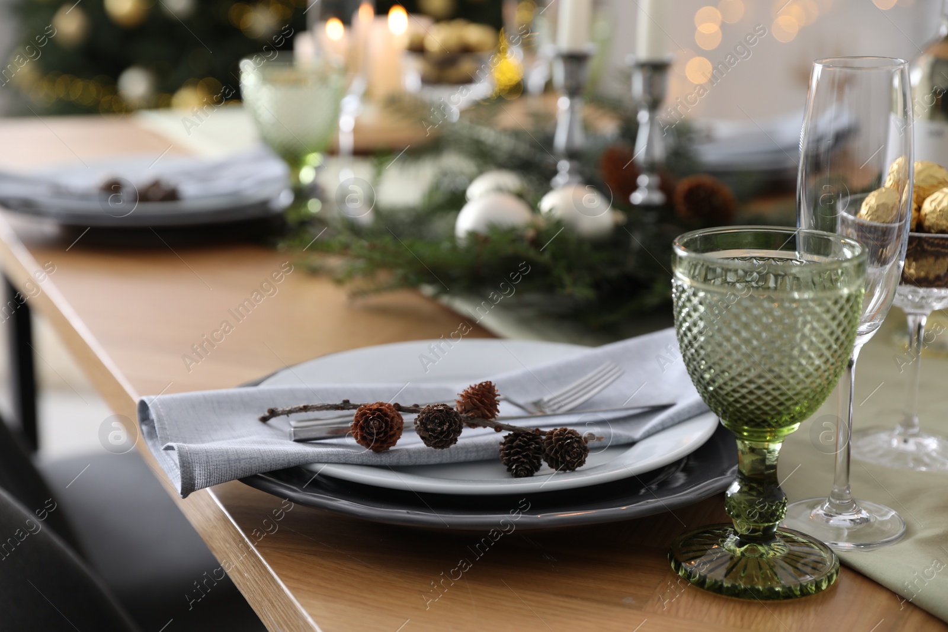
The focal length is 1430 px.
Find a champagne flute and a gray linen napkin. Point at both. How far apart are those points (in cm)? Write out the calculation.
Champagne flute: pixel (867, 216), depth ≈ 72.7 cm
Gray linen napkin: pixel (257, 448), depth ≈ 71.9 cm
Gap across the image ≈ 33.0 cm
Depth gap = 72.7 - 71.9 = 0.8 cm
Distance = √(gap across the image² + depth gap²) = √(33.0² + 0.8²) = 33.0 cm
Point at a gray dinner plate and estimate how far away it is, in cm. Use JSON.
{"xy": [521, 506], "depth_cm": 70.3}
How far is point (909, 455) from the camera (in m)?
0.806
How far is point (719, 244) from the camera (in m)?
0.699
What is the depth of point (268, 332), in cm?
102.8
